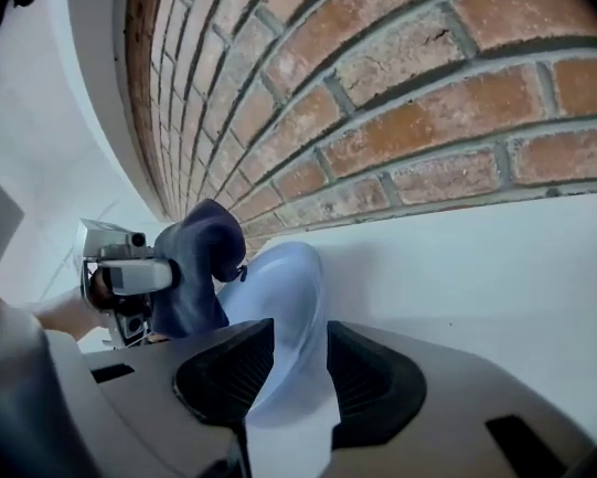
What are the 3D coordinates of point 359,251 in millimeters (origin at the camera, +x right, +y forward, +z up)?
(78, 206, -16)

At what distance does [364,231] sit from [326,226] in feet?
0.273

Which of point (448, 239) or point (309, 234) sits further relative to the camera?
point (309, 234)

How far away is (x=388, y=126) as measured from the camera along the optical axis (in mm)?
129

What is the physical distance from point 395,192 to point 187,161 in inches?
21.81

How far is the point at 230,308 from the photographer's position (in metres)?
0.255

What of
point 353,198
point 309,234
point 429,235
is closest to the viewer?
point 429,235

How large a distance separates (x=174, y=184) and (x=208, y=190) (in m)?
0.390

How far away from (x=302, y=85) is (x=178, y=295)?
0.777ft

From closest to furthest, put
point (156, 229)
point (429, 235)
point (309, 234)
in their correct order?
1. point (429, 235)
2. point (309, 234)
3. point (156, 229)

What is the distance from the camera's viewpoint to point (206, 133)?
0.928 ft

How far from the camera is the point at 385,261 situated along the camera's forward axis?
167 mm

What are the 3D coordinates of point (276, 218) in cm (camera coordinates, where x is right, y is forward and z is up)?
(-5.0, 37.1, 4.7)

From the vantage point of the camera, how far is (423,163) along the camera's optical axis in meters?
0.134

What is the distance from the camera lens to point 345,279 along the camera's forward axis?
7.46 inches

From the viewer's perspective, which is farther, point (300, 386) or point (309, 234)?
point (309, 234)

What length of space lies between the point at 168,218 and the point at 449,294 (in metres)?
2.750

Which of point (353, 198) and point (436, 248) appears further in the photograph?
point (353, 198)

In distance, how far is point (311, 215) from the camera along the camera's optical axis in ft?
0.968

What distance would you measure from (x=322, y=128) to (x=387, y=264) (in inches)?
6.57

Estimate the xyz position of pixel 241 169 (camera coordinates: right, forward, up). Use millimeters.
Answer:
(-116, 312, 140)

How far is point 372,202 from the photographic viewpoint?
0.203 m

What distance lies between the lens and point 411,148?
131 millimetres
